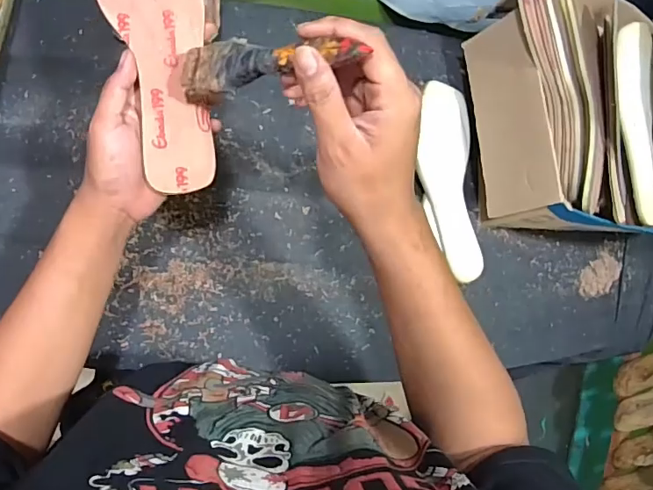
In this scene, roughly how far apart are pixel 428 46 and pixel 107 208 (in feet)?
1.68

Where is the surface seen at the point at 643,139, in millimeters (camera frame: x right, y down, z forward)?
(412, -106, 594)

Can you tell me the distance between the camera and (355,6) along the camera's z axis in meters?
1.01

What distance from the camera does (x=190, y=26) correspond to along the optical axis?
40.6cm

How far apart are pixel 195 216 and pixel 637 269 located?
0.75 metres

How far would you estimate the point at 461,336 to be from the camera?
39.4 centimetres

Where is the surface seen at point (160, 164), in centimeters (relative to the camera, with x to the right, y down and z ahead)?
(-13.2, -6.4, 41.4)

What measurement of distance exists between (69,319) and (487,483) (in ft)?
1.11

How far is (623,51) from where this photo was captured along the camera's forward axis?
0.56m

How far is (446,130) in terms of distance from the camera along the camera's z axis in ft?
2.30

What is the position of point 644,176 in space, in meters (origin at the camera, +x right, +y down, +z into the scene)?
(0.417, -0.063, 0.606)

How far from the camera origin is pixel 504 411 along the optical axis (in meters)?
0.41

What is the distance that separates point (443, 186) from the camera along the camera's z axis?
69.4 cm

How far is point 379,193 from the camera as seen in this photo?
349 millimetres

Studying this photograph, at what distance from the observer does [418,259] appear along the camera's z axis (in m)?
0.37
